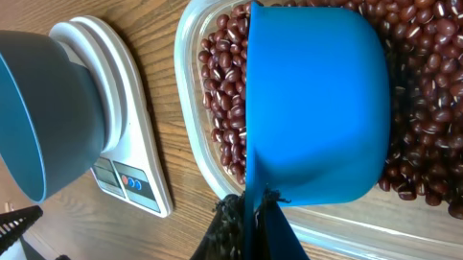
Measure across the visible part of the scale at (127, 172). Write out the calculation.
Physical size ≈ 22.0 cm
Edge pixels: (82, 16), (142, 208)
Size in pixels = √((142 − 82)² + (208 − 16)²) = 201 px
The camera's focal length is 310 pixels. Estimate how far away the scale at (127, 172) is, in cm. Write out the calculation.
Distance = focal length × physical size / size in pixels = 310 × 22.0 / 201 = 33.9 cm
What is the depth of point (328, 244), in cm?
22.3
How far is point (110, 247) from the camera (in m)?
0.497
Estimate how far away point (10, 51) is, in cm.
24.1
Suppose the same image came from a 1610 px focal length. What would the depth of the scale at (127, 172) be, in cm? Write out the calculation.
Distance = focal length × physical size / size in pixels = 1610 × 22.0 / 201 = 176.2 cm
